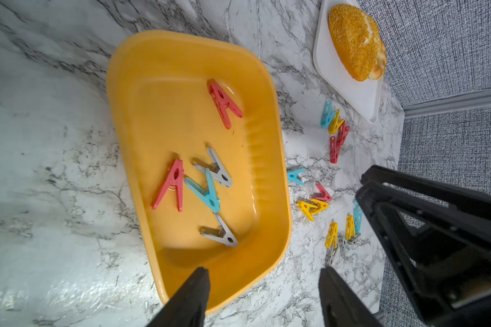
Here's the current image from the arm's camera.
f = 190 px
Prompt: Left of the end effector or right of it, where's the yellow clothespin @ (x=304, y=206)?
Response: Right

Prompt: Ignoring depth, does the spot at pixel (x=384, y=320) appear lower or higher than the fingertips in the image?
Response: Lower

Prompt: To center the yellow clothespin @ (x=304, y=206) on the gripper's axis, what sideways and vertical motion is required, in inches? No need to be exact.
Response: Right by 3 inches, down by 5 inches

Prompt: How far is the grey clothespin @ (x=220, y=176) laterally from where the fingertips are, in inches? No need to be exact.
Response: Left by 2 inches

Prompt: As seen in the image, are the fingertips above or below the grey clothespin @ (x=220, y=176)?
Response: Below

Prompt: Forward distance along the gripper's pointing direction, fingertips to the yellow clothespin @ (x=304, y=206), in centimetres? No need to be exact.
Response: 23 centimetres

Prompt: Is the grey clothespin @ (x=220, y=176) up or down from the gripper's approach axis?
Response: Down

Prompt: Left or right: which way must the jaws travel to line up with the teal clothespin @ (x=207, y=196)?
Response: Left

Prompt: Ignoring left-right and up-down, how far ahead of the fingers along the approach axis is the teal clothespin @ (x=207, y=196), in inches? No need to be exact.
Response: 5 inches

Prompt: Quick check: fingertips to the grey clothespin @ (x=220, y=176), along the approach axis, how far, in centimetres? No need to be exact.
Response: 15 centimetres

